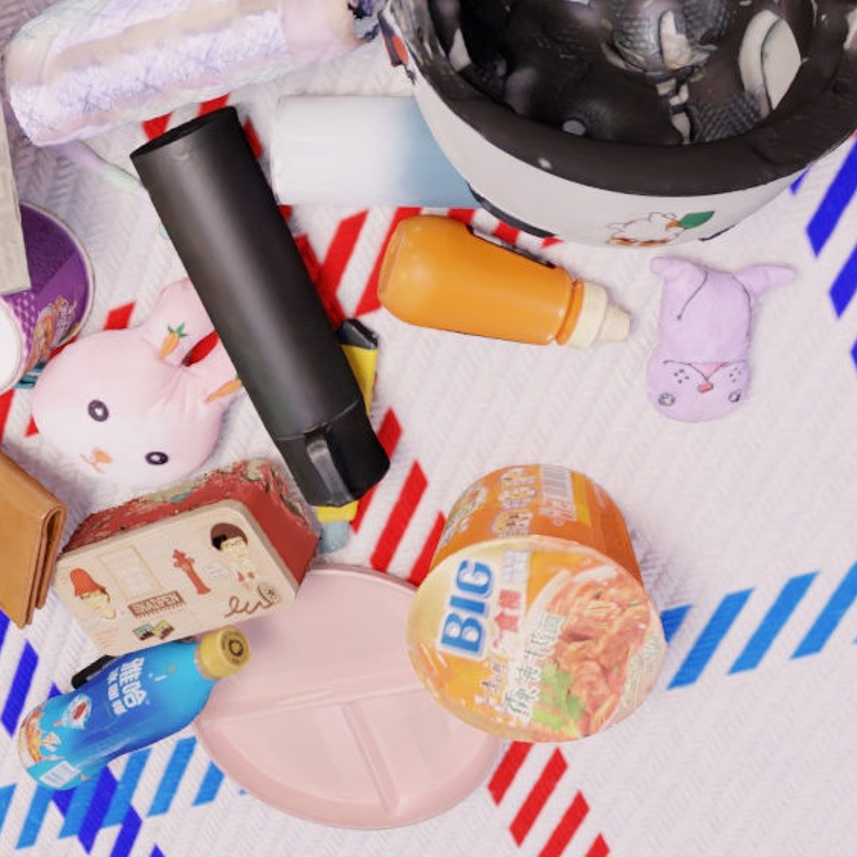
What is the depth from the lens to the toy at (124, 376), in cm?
89.9
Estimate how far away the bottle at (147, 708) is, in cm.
97.9
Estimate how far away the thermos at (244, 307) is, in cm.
83.1
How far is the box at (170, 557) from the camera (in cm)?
94.0
